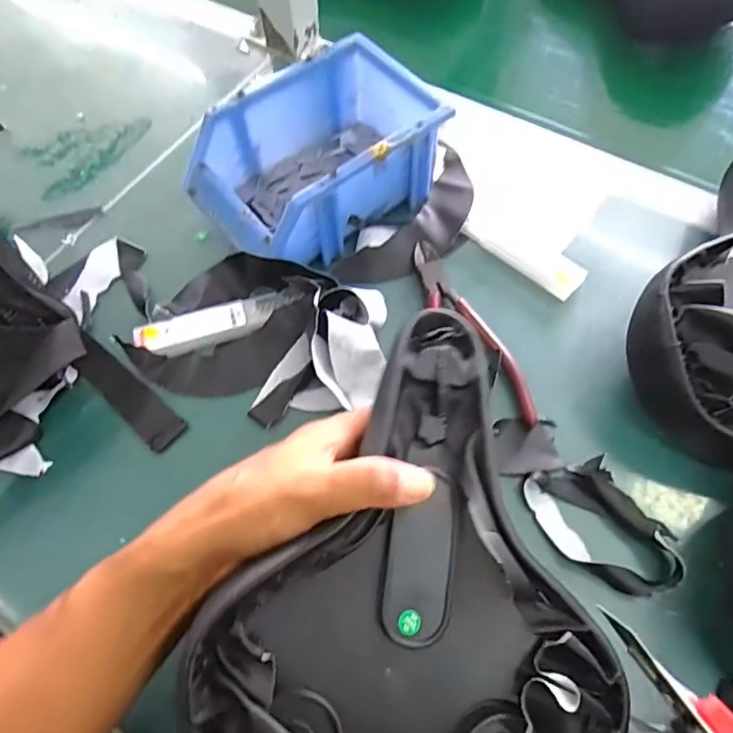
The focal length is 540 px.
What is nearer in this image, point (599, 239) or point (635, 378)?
point (635, 378)

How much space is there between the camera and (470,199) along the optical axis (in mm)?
435

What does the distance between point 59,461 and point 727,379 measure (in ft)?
1.37

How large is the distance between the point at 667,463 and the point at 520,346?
11.9 centimetres

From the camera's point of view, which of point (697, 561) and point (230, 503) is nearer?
point (230, 503)

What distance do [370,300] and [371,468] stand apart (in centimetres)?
17.3

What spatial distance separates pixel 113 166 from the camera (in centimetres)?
49.0

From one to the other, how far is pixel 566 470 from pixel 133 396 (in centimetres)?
28.8

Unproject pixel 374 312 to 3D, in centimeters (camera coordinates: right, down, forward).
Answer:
(0.6, -3.7, 37.4)

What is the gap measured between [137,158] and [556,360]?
0.40 meters

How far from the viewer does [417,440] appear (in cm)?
27.1

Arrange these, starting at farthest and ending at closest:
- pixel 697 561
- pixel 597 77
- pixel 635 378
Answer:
pixel 597 77
pixel 635 378
pixel 697 561

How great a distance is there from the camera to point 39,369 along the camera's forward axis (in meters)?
0.33

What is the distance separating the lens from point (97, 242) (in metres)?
0.44

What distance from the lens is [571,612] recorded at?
24.0 cm

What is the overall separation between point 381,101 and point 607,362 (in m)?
0.30

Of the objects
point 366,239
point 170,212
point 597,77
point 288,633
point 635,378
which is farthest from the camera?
point 597,77

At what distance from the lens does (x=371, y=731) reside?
0.801ft

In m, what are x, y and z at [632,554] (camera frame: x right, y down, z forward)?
(0.156, 0.111, 0.319)

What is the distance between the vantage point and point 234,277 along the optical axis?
41.1 centimetres

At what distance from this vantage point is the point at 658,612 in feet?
1.01

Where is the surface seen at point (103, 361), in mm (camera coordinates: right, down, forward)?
(-182, -4, 376)

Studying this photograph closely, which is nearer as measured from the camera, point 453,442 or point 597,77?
point 453,442
